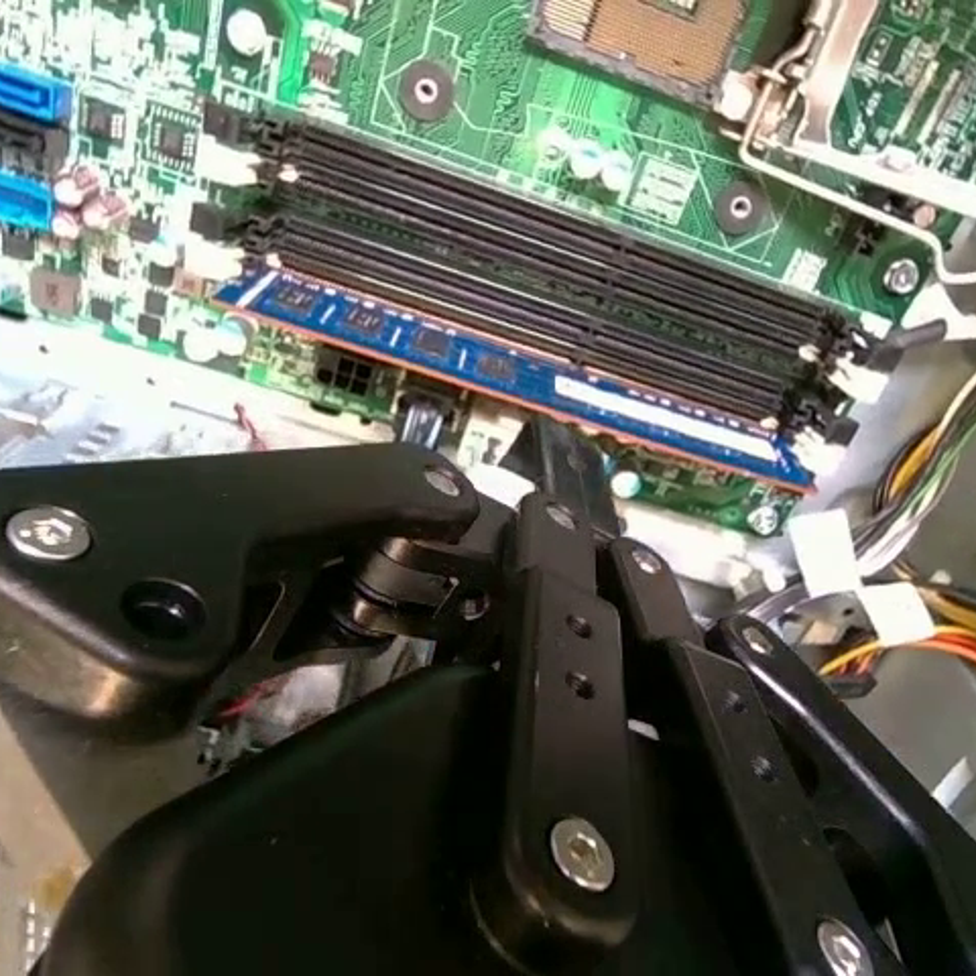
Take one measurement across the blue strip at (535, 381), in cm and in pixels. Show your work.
True size ≈ 13.3 cm
Endpoints: (229, 283), (800, 466)
Size in the image = sqrt((800 - 229)^2 + (466 - 283)^2) = 600 px
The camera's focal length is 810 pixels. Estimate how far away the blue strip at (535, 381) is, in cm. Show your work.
Distance = focal length * true size / size in the image = 810 * 13.3 / 600 = 18.0 cm
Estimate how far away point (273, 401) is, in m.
0.223
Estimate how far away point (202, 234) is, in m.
0.173
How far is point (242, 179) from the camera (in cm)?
16.8
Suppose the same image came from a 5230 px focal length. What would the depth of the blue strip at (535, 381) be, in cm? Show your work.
Distance = focal length * true size / size in the image = 5230 * 13.3 / 600 = 115.9 cm
